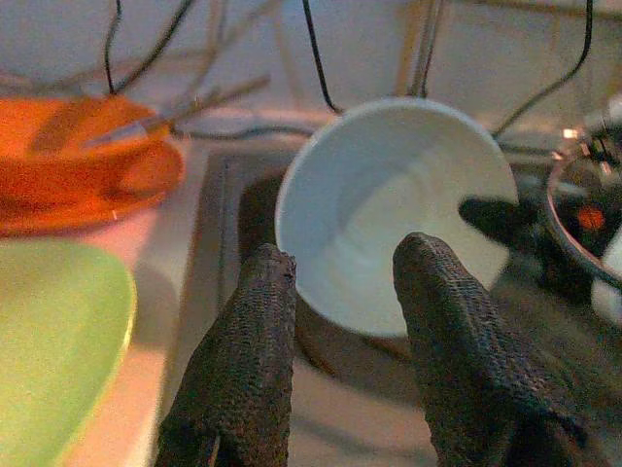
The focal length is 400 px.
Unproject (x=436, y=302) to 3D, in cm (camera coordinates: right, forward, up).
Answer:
(2.4, 7.6, -1.3)

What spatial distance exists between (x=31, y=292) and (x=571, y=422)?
0.823 ft

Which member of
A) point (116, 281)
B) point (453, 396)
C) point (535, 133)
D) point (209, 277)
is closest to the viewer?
point (453, 396)

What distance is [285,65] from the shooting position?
49.6 centimetres

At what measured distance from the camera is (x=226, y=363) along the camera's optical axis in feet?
0.207

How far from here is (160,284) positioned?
0.252 m

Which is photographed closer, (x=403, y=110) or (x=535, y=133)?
(x=403, y=110)

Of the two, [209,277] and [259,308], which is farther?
[209,277]

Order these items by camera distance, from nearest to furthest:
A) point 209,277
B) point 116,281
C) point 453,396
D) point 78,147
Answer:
point 453,396 → point 116,281 → point 209,277 → point 78,147

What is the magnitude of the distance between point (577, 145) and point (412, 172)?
10.8 centimetres

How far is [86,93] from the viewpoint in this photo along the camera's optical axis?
0.451 metres

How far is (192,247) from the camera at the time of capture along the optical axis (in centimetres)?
29.4

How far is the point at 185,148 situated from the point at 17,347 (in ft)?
1.065

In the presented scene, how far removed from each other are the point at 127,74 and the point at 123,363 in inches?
14.99

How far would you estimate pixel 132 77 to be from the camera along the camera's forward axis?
44.5cm

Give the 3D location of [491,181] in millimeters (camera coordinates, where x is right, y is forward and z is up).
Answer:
(113, 248, 35)

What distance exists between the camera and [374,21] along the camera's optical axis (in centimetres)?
48.7

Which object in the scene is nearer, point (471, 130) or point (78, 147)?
point (471, 130)

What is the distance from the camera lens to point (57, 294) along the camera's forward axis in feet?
0.703

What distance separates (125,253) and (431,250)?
0.248m

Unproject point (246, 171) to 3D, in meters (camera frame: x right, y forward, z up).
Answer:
(-0.075, 0.437, 0.073)

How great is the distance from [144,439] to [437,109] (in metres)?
0.229

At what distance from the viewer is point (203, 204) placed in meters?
0.356
